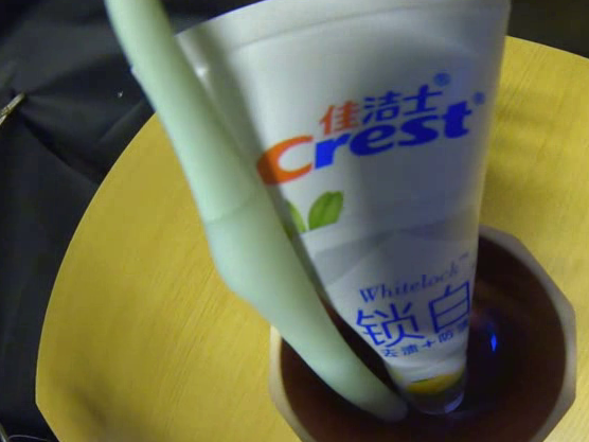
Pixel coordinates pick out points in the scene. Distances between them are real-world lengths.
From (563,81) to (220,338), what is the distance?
0.37 metres

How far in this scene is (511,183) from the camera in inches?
7.44

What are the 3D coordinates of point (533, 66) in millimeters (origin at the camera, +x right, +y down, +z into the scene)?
(191, -173, 225)

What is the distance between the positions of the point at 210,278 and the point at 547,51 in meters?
0.38

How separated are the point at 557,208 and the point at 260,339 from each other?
0.22m

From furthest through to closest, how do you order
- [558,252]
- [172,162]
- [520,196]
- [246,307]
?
[172,162] → [246,307] → [520,196] → [558,252]

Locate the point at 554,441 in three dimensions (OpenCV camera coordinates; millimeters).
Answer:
(133, 138, 108)

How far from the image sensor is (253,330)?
22.6cm

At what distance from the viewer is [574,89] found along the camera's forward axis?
7.78 inches

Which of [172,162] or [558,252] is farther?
[172,162]

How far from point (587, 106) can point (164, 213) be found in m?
0.39

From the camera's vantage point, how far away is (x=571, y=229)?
0.16m

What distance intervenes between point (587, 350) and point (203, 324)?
264 millimetres

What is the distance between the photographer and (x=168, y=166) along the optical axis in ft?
1.19

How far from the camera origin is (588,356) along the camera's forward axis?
0.12 meters

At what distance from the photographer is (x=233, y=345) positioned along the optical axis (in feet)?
0.75

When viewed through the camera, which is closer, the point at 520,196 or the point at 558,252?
the point at 558,252

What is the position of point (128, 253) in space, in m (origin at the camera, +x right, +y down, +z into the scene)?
(-0.182, 0.029, 0.335)

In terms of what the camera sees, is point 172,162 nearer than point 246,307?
No

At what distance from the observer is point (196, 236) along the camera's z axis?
0.29 m

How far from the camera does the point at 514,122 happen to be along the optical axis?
20.8 cm

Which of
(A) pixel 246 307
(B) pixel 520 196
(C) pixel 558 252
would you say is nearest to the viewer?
(C) pixel 558 252

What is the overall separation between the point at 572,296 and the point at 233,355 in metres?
0.23
